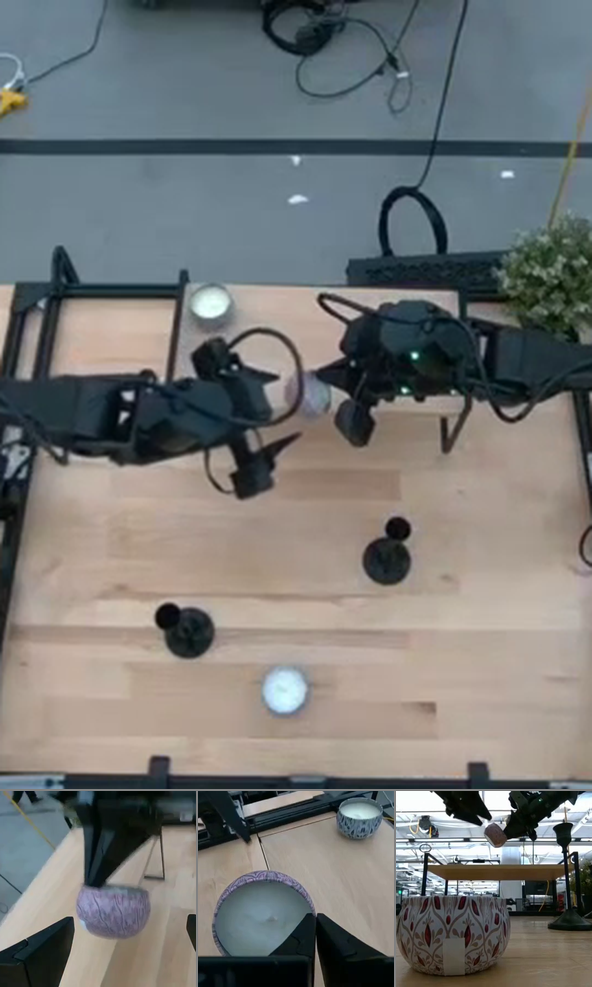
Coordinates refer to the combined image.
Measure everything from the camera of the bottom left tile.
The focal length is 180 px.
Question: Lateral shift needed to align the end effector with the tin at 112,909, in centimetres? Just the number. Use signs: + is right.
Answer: -1

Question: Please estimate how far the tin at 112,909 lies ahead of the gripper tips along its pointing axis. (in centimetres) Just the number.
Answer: 1

